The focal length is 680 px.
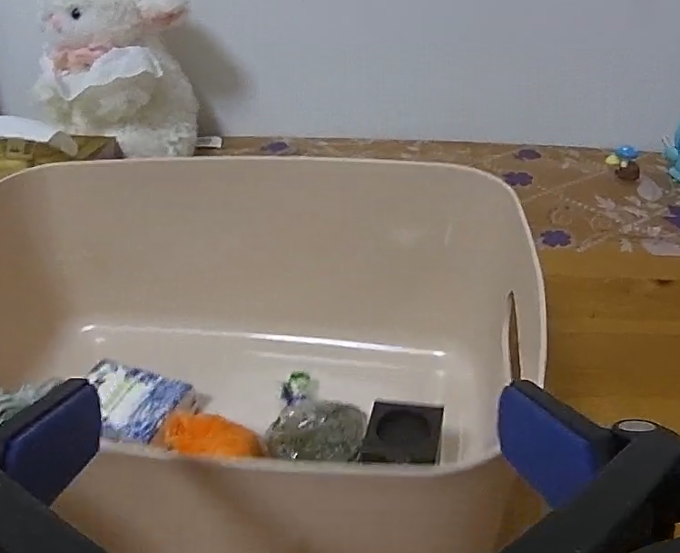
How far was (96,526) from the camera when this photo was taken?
0.23 meters

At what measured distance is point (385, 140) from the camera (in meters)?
0.69

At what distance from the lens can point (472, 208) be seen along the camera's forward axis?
347 millimetres

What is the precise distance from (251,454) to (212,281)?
0.13 meters

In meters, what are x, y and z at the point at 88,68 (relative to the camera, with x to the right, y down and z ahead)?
(-0.232, -0.191, 0.577)

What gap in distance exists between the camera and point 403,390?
1.243 feet

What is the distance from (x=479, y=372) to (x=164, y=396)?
0.17 m

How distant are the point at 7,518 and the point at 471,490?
6.00 inches

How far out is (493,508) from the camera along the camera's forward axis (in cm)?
21.0

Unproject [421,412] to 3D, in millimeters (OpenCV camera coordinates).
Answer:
(37, 62, 304)

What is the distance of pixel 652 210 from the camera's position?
53.7cm

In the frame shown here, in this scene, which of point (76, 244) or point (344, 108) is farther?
point (344, 108)

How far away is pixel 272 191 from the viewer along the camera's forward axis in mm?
374

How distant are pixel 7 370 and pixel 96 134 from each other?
28.0cm

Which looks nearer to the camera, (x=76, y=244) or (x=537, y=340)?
(x=537, y=340)

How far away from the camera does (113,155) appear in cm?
57.5

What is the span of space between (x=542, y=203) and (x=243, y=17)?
34.5 centimetres

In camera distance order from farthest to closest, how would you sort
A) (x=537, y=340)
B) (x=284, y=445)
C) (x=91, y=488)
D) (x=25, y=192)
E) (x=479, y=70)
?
(x=479, y=70), (x=25, y=192), (x=284, y=445), (x=537, y=340), (x=91, y=488)

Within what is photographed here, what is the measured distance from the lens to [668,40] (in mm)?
575

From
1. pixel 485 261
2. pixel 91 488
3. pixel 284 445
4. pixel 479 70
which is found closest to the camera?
pixel 91 488

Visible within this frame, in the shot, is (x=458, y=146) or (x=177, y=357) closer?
(x=177, y=357)

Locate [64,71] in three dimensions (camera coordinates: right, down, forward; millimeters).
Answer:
(-262, -193, 586)

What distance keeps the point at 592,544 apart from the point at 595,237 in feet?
1.57
